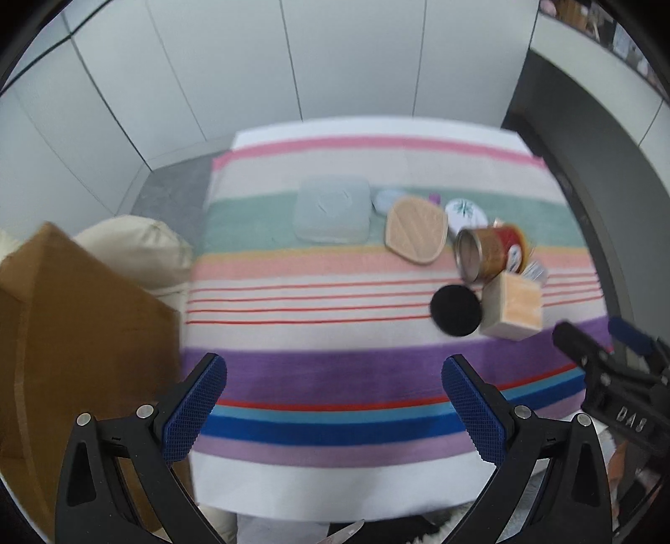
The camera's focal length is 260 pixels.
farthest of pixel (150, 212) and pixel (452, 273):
Pixel (150, 212)
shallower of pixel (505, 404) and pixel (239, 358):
Pixel (505, 404)
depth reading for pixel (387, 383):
8.5 in
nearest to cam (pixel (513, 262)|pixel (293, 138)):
Pixel (513, 262)
